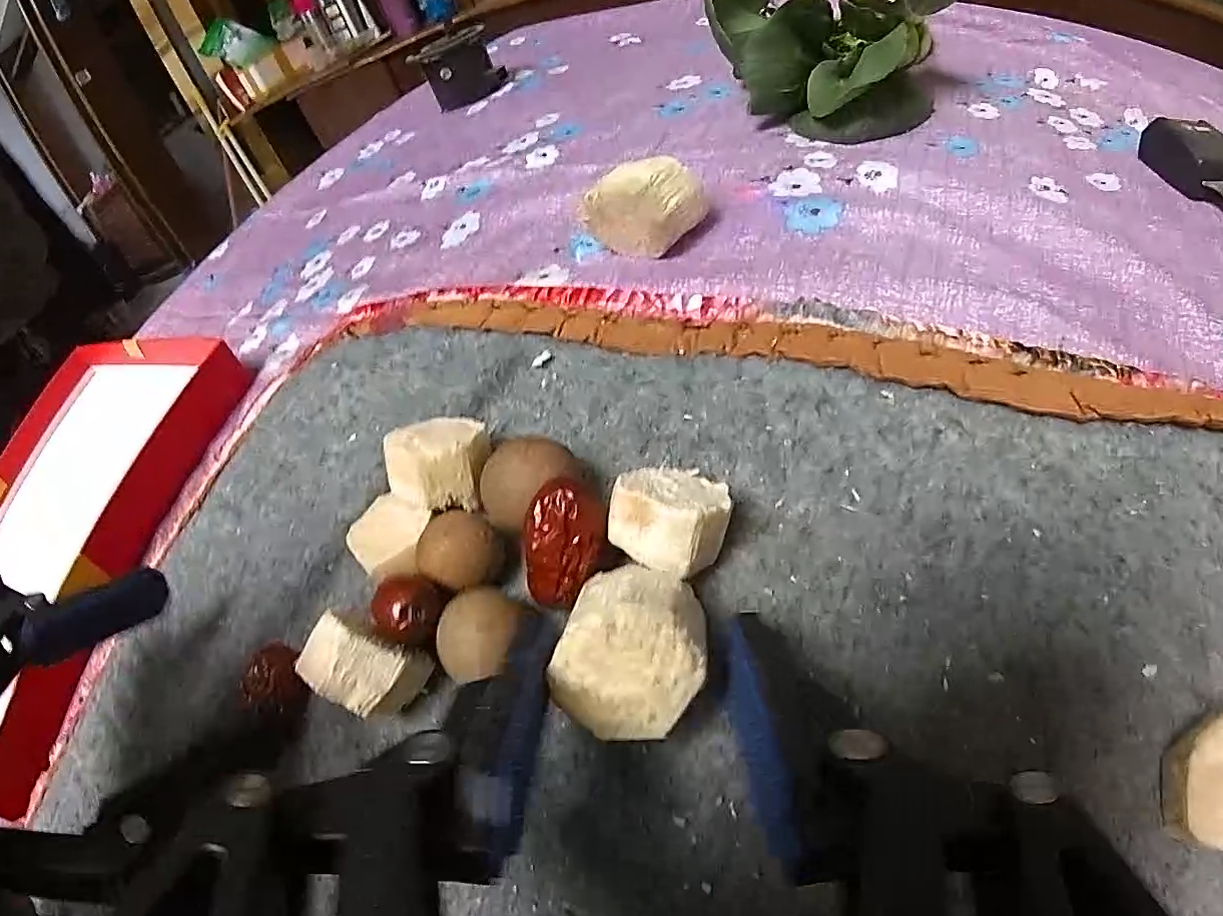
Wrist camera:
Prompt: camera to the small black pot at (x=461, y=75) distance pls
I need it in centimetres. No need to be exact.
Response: 42 centimetres.

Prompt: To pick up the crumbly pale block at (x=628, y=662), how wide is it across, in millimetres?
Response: 26 millimetres.

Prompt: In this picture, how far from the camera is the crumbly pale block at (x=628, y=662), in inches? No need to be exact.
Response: 4 inches.

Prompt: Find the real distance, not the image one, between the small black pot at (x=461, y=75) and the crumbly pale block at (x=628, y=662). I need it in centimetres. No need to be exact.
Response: 50 centimetres.

